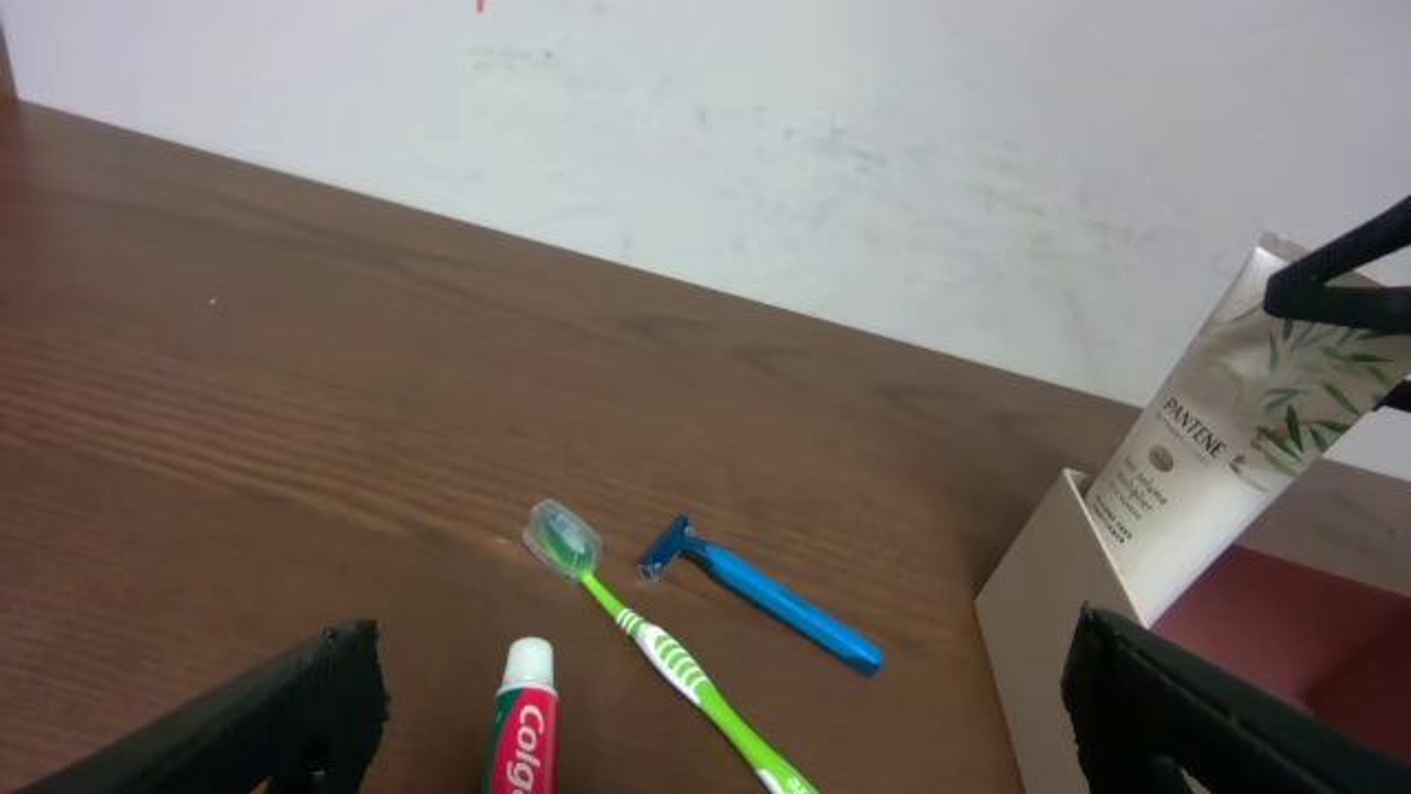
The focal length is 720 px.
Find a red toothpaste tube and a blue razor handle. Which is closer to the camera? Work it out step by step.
Red toothpaste tube: at (525, 702), depth ≈ 23.9 cm
Blue razor handle: at (733, 572), depth ≈ 32.7 cm
Compare the depths: 23.9 < 32.7
Answer: red toothpaste tube
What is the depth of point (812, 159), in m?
0.56
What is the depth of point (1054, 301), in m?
0.61
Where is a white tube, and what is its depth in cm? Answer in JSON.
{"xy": [1275, 382], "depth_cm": 23.8}
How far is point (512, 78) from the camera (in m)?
0.54
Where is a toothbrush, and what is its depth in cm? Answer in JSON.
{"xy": [561, 539], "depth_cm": 31.5}
